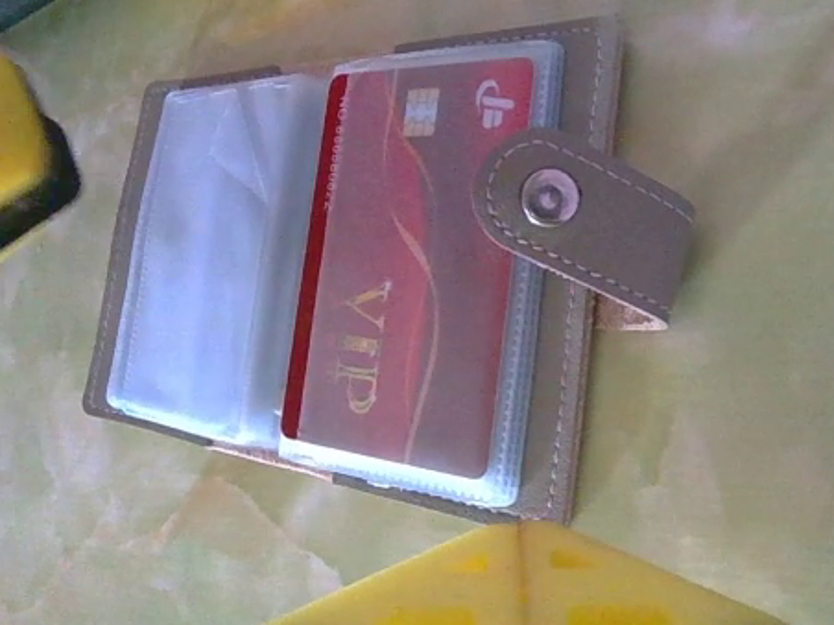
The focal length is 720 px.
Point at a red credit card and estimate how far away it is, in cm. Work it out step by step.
Location: (405, 286)
Edges: (383, 458), (435, 67)
Span in pixels = √((435 - 383)² + (458 - 67)²) = 394 px
True span ≈ 8.5 cm
Distance from the camera = focal length × true span / span in pixels = 720 × 8.5 / 394 = 15.5 cm
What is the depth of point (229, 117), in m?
0.196
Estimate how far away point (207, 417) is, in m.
0.181
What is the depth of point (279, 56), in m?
0.204
